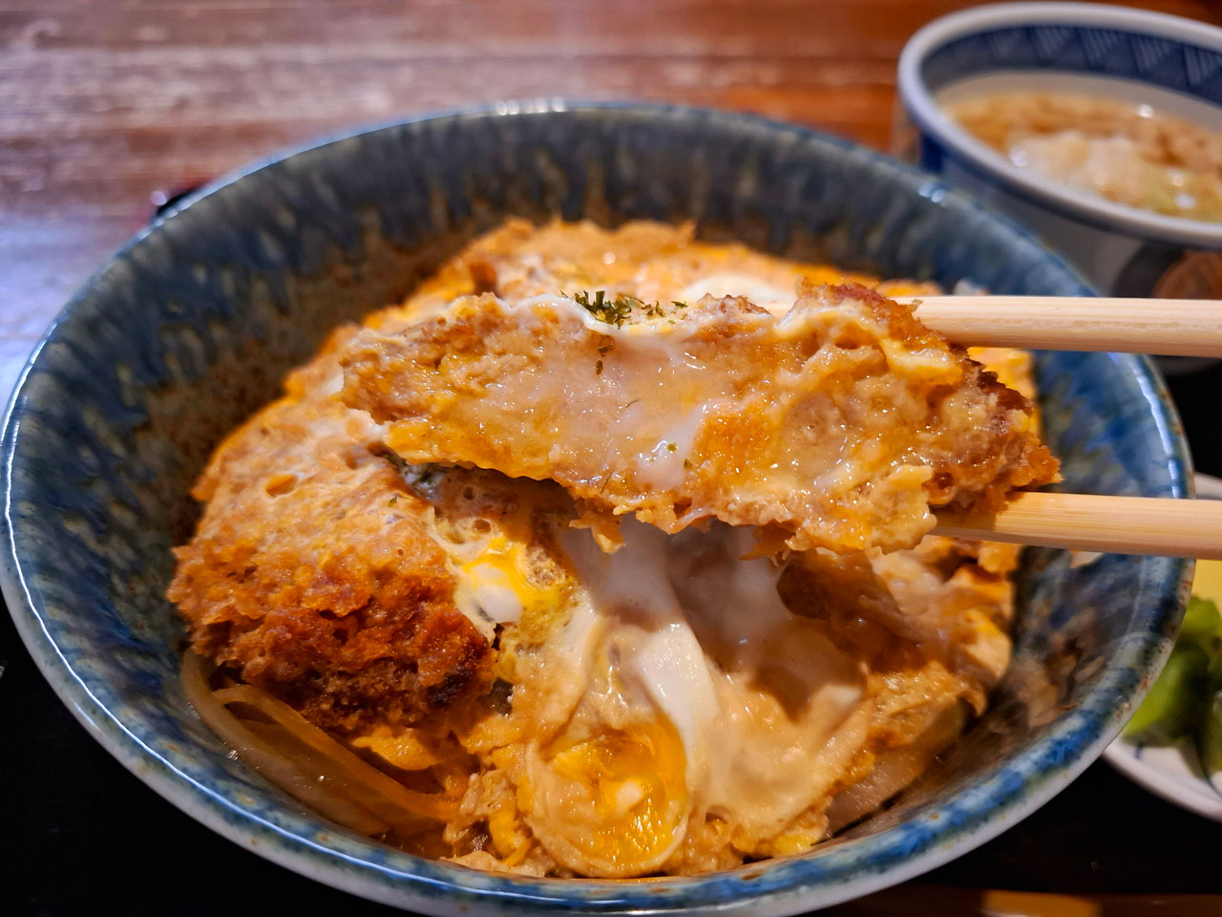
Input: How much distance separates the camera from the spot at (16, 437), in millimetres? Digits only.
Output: 151
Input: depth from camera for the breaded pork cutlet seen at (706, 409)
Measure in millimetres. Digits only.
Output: 138
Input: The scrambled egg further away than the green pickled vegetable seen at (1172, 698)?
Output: No
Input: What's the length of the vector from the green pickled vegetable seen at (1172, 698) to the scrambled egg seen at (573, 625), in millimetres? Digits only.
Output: 103
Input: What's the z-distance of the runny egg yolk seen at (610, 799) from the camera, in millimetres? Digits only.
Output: 149
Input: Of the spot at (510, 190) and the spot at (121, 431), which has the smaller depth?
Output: spot at (121, 431)
